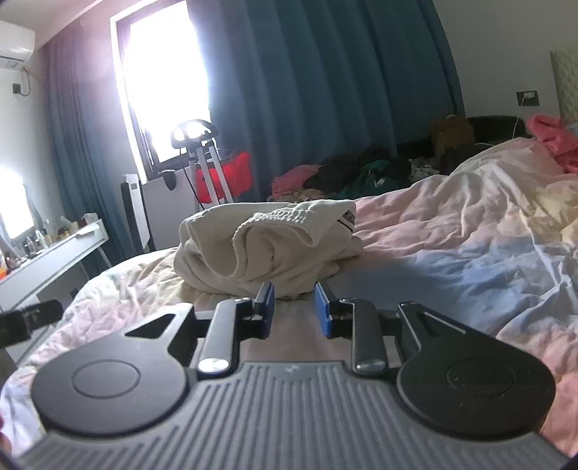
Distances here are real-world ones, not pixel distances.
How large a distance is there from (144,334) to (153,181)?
200.1 cm

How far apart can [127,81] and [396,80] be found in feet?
6.623

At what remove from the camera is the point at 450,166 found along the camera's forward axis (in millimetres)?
1197

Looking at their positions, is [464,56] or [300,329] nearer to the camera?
[300,329]

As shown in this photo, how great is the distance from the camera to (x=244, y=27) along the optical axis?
139.9cm

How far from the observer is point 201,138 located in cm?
121.4

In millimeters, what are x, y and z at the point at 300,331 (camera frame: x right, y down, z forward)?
(7, 139, 339)

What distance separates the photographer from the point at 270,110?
1561 mm

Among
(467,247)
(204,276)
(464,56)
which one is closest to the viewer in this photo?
(467,247)

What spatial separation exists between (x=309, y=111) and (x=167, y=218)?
124.1 cm

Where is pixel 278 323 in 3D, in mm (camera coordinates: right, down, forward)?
(-24, 136, 365)

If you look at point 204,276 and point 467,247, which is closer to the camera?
point 467,247

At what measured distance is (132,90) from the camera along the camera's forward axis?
162.3 cm

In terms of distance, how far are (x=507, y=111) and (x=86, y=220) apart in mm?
2868

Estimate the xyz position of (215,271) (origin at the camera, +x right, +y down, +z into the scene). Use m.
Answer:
(-0.126, 0.070, 0.411)

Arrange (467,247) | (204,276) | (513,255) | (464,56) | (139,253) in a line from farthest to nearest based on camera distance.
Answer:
(464,56)
(139,253)
(204,276)
(467,247)
(513,255)

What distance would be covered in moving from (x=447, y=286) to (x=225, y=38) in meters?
1.863

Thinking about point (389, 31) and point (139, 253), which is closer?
point (139, 253)

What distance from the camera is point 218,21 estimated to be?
1.385m

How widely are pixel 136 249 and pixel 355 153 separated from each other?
53.03 inches

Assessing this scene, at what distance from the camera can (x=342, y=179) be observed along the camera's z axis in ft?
4.396

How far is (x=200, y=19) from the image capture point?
1377mm

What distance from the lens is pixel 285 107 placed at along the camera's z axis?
1570 mm
